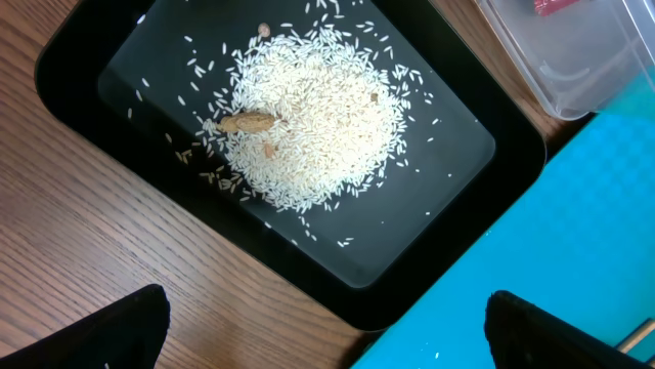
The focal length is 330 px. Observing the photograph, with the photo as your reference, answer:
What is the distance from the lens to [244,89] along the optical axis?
0.22m

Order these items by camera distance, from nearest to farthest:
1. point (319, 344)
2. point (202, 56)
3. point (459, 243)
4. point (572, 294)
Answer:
point (202, 56), point (459, 243), point (319, 344), point (572, 294)

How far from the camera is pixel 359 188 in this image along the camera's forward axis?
0.25 m

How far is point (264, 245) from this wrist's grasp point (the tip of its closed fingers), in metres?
0.15

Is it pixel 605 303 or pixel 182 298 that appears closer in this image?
pixel 182 298

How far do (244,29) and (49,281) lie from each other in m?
0.23

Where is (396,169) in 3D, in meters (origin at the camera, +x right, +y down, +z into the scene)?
(0.052, -0.012, 0.252)

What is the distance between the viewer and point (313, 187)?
245 mm

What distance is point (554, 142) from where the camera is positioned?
0.27 meters

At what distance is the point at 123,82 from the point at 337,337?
0.839 feet

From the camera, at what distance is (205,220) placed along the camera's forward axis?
0.21m

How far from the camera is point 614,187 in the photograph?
0.28 m

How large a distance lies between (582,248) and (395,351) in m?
0.19

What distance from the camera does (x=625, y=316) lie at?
329 mm

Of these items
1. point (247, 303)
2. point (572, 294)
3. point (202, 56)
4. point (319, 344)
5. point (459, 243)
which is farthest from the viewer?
point (572, 294)

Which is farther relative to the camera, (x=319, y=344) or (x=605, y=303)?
(x=605, y=303)

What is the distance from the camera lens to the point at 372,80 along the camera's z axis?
9.09 inches

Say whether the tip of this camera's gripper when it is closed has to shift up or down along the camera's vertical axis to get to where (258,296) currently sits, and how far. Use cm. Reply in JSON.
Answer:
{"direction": "down", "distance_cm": 5.6}

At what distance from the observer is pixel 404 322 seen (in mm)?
292

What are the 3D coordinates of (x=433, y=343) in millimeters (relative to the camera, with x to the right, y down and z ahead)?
(97, 145, 304)

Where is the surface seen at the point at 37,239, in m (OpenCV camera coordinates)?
(-0.205, 0.038, 0.232)

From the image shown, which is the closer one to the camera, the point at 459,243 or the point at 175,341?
the point at 459,243

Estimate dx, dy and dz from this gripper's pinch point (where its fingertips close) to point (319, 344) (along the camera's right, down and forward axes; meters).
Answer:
(-0.006, 0.106, 0.195)

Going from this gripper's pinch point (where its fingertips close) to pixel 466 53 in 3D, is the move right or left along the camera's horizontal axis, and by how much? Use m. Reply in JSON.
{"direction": "right", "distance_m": 0.084}

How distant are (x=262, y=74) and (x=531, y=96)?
0.20 metres

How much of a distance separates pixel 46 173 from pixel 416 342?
318 mm

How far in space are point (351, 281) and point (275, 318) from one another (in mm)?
71
